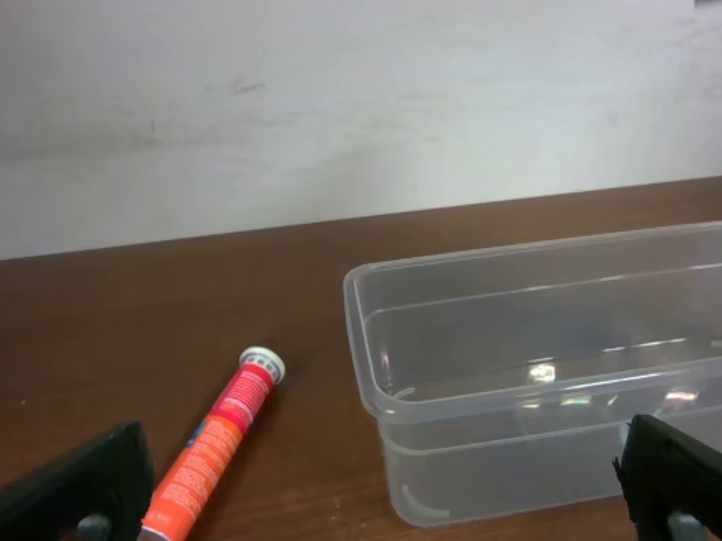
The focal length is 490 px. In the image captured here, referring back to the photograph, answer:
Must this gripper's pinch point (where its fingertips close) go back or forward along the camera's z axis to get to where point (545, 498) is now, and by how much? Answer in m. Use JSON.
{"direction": "forward", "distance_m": 0.162}

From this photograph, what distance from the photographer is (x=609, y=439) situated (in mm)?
235

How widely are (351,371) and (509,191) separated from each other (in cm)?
38.9

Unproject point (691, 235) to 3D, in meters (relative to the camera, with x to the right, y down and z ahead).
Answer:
(0.229, -0.025, 0.323)

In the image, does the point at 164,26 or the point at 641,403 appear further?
the point at 164,26

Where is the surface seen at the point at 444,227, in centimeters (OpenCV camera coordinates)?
(10.2, -5.2, 59.2)

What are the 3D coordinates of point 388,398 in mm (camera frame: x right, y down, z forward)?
(12, 55, 210)

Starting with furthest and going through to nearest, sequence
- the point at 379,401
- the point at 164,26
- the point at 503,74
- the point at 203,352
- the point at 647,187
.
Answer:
1. the point at 647,187
2. the point at 503,74
3. the point at 164,26
4. the point at 203,352
5. the point at 379,401

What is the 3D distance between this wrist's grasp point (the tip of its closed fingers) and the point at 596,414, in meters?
0.169

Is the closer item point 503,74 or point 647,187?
point 503,74

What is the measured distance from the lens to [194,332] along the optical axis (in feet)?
1.455

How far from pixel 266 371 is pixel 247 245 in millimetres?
274

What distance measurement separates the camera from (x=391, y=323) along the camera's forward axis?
33.1cm

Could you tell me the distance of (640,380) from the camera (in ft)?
0.701

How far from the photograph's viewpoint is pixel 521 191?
65.2 centimetres

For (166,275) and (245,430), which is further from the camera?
(166,275)

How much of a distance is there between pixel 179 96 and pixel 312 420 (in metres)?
0.405

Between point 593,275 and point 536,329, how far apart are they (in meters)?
0.055

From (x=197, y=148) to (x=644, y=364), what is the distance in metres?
0.511

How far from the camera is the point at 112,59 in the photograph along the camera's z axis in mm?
533

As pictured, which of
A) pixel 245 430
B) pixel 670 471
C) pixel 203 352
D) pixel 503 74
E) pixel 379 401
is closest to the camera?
pixel 670 471

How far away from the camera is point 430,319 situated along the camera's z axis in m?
0.334

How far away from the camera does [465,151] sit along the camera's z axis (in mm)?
618

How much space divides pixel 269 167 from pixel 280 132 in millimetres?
44

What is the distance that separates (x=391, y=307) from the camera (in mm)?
324

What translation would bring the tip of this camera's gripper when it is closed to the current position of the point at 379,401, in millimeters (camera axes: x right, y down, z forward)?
(3, 22, 114)

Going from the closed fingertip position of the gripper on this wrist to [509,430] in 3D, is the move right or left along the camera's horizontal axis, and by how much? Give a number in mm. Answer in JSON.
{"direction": "right", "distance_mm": 63}
